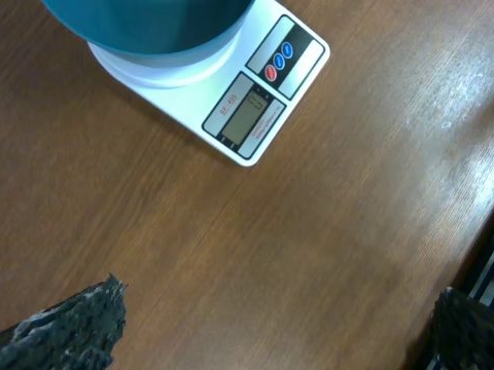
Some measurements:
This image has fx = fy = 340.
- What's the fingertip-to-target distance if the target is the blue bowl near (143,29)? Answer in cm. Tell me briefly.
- 28.9 centimeters, roughly.
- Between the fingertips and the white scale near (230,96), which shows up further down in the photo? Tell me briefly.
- In the photo, the fingertips appear further down.
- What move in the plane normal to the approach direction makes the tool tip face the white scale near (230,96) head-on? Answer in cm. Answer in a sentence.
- Move 5.2 centimeters to the left and 0.9 centimeters up to align with the white scale near (230,96).
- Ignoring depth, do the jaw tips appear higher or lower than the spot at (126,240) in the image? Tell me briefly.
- The jaw tips are lower in the image.
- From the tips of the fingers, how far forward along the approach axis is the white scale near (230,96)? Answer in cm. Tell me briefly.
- 25.3 centimeters more.
